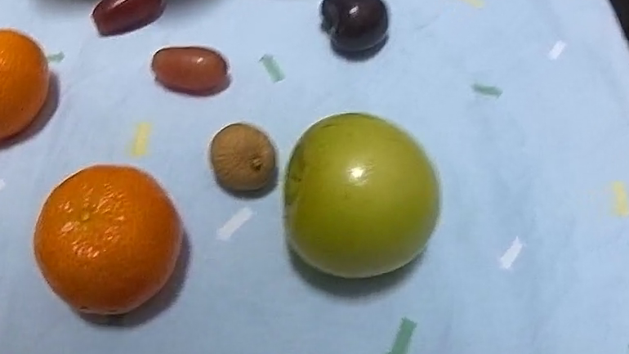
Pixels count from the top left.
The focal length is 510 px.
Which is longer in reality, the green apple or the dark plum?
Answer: green apple
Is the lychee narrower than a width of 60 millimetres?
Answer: Yes
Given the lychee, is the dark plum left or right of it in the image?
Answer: right
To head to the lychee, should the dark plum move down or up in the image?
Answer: down
